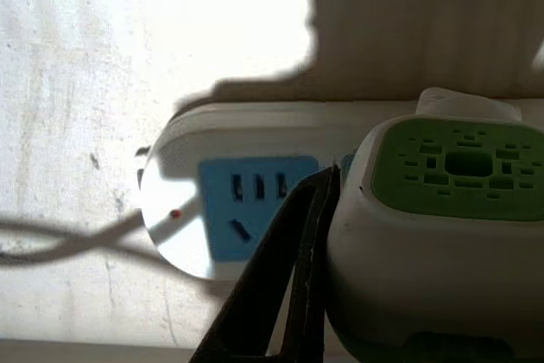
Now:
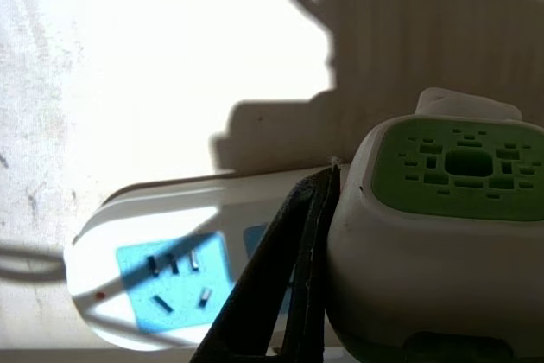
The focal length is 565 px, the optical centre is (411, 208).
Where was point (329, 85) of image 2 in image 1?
hidden
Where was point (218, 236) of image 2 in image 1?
hidden
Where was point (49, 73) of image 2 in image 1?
[154, 78]
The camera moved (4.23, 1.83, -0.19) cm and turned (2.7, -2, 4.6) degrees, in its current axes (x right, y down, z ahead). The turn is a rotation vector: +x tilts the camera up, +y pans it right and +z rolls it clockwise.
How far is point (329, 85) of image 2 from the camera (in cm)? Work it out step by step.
Match in image 1: hidden, so can't triangulate
Estimated depth ≈ 20.3 cm
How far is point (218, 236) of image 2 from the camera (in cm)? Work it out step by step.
Match in image 1: hidden, so can't triangulate
Estimated depth ≈ 20.7 cm
